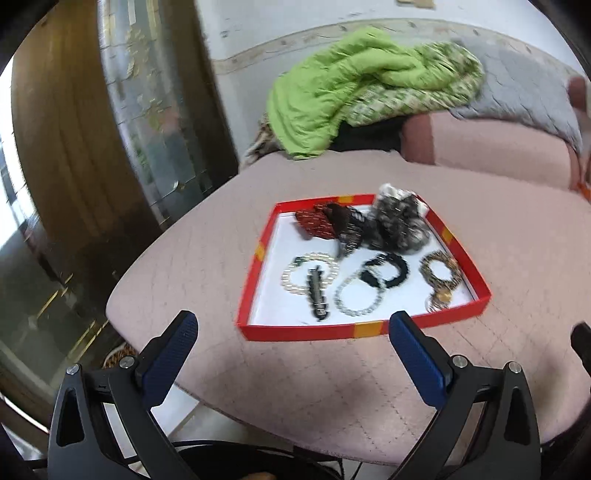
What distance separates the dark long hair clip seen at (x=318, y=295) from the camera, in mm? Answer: 235
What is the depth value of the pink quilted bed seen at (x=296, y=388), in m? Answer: 0.179
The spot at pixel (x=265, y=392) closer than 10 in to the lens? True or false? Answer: true
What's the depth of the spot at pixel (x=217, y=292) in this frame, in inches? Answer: 11.5
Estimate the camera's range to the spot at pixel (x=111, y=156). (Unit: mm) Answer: 563
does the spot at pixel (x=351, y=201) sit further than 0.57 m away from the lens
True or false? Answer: false
